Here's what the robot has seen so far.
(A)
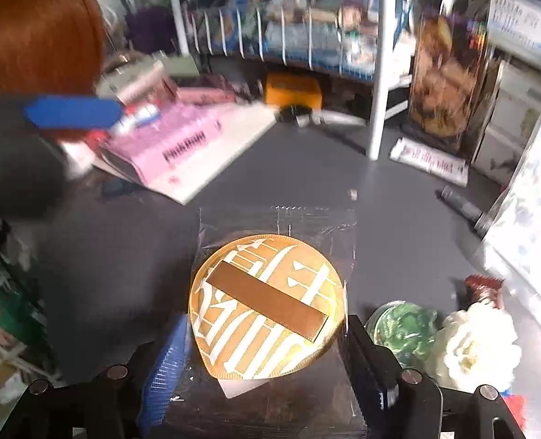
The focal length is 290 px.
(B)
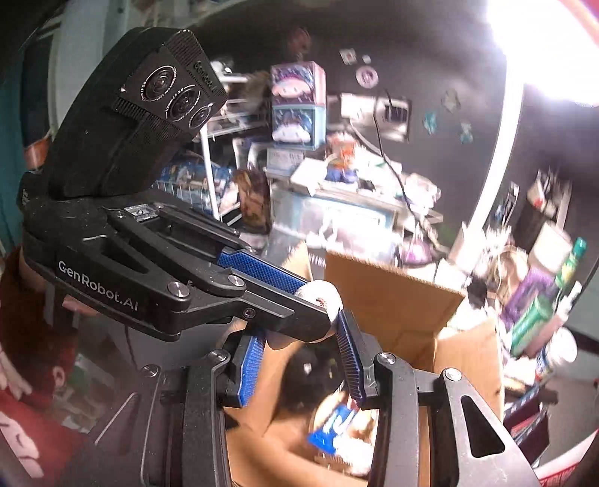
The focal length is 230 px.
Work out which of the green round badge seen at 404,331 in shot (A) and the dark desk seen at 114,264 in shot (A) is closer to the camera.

The nearer one is the green round badge.

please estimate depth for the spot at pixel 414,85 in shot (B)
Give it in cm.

Looks like 34.8 cm.

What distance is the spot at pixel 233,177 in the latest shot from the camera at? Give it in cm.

I'd say 50.0 cm.

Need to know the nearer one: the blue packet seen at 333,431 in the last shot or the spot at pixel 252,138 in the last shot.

The blue packet seen at 333,431 in the last shot is in front.

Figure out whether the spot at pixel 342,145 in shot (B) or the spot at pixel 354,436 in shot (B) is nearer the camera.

The spot at pixel 354,436 in shot (B) sits closer.

